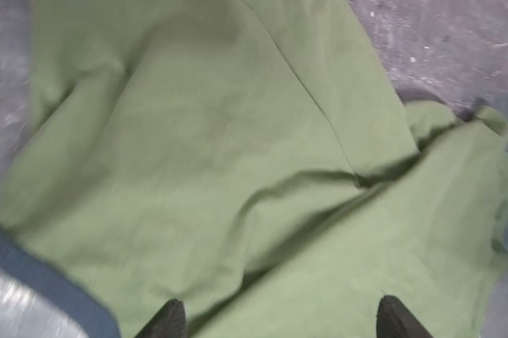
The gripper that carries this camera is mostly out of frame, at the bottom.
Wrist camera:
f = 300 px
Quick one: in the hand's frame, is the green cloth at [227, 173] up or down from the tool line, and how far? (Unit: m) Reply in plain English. For the arm to point straight at the green cloth at [227, 173], its up/down shift in gripper coordinates is 0.04 meters down.
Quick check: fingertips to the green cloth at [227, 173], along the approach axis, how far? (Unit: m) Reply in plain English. Moving straight along its axis, the tool tip reaches the level of the green cloth at [227, 173] after 0.16 meters.
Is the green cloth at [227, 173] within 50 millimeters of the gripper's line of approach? no
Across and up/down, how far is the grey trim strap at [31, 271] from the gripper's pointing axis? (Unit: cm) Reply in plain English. The alignment correction needed for the grey trim strap at [31, 271] in the gripper's own frame is 16 centimeters to the left and 7 centimeters down.
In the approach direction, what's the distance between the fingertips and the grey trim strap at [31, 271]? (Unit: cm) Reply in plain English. The along-axis distance from the fingertips to the grey trim strap at [31, 271] works out to 8 centimeters.
